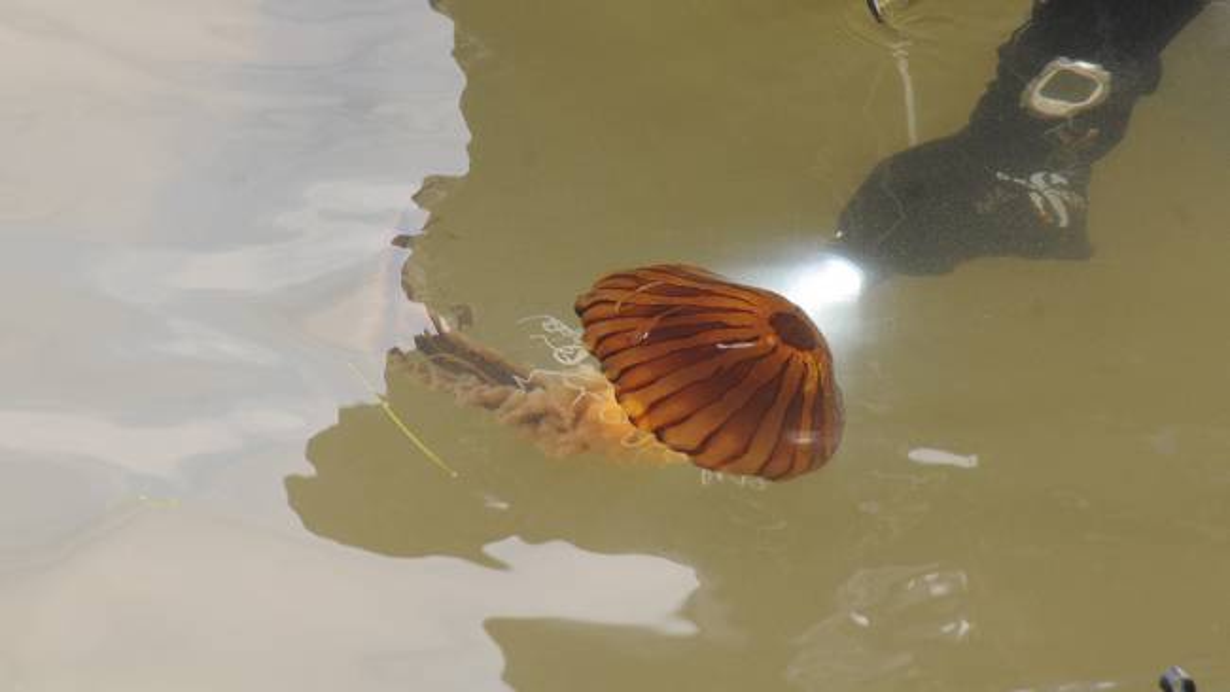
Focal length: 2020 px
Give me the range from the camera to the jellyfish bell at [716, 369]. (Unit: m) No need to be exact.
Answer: 1.38 m
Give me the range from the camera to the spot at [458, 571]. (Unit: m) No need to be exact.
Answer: 1.30 m
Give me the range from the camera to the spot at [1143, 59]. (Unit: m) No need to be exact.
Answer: 1.66 m
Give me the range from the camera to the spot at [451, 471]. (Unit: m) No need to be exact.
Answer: 1.35 m
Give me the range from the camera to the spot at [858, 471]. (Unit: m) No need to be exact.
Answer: 1.38 m
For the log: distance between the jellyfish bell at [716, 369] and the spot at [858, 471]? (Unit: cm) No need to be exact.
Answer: 12 cm
